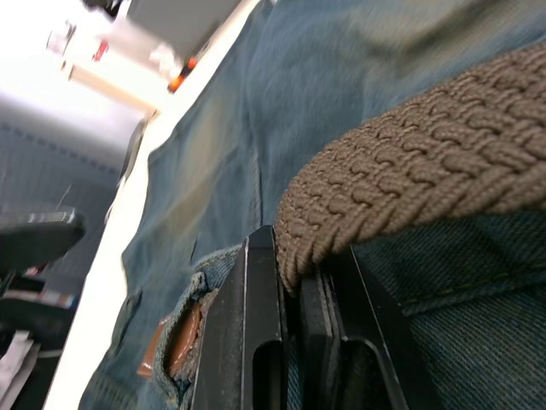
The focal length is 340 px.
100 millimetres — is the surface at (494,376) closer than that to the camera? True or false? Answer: True
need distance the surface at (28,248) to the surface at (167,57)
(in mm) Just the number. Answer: 611
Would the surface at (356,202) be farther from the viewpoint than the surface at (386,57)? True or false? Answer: False
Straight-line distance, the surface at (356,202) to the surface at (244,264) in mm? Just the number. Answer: 25
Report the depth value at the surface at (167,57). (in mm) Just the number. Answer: 680
